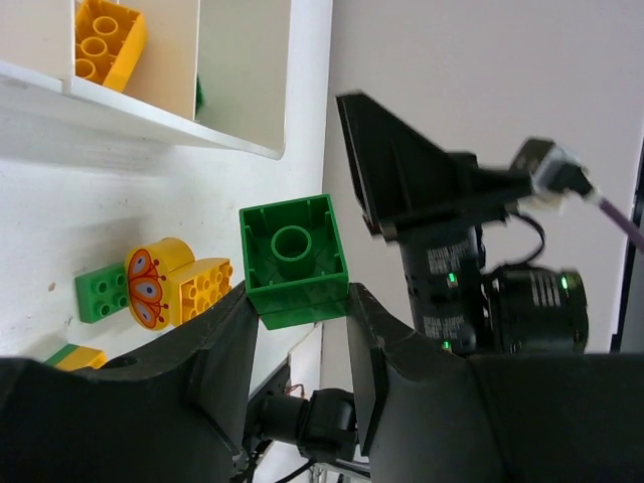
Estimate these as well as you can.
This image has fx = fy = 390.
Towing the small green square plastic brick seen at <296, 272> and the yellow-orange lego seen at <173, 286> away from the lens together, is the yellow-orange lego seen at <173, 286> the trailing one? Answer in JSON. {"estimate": "no"}
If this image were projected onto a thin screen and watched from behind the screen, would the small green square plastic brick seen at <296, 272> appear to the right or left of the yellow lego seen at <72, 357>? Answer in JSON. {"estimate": "left"}
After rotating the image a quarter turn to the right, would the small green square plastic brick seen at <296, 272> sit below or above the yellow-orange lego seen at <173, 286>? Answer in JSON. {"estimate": "below"}
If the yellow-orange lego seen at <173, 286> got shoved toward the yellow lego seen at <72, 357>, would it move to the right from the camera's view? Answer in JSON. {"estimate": "no"}
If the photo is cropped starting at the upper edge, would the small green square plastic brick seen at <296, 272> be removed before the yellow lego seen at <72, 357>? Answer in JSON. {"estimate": "yes"}
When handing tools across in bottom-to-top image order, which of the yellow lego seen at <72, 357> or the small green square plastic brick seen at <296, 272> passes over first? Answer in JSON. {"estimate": "the yellow lego"}
